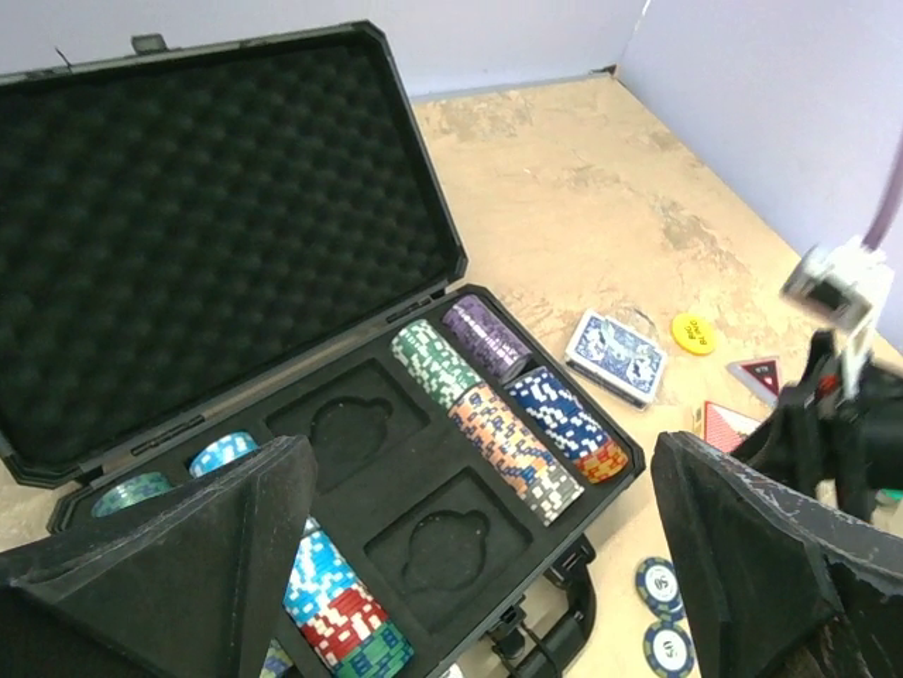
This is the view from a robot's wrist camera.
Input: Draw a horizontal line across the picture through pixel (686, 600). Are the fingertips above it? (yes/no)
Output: Yes.
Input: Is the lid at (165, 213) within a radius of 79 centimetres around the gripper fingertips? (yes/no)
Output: Yes.
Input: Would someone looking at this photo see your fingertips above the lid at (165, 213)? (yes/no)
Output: No.
